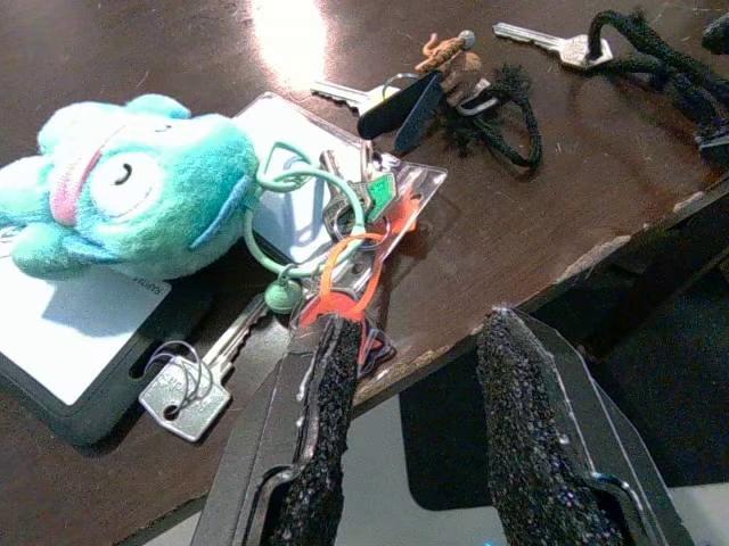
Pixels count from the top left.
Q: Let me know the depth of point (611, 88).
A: About 19.3 cm.
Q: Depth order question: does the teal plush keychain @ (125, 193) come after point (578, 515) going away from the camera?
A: Yes.
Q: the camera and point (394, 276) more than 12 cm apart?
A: Yes.
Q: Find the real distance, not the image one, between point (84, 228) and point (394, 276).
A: About 10.0 cm.
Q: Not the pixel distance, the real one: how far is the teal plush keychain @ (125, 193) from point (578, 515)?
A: About 14.0 cm.
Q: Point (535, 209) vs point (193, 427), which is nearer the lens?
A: Point (193, 427).
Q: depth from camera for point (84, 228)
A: About 14.1 cm.
